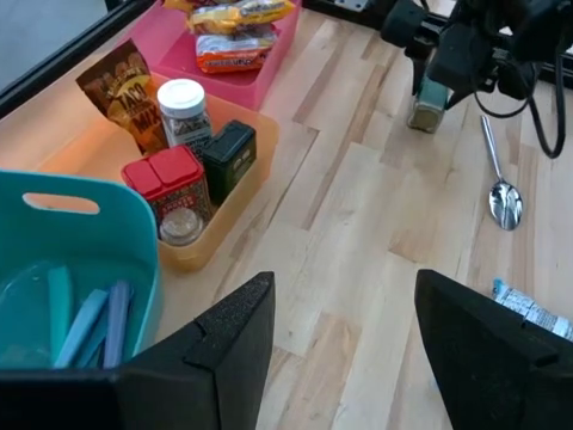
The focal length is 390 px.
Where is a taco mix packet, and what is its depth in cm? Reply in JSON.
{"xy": [118, 84], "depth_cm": 40.2}
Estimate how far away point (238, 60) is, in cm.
54.2
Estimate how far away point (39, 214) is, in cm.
32.5
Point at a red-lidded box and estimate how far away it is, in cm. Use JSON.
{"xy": [166, 177], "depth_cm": 35.0}
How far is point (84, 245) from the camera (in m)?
0.357
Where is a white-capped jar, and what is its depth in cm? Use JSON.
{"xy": [182, 91], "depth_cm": 37.8}
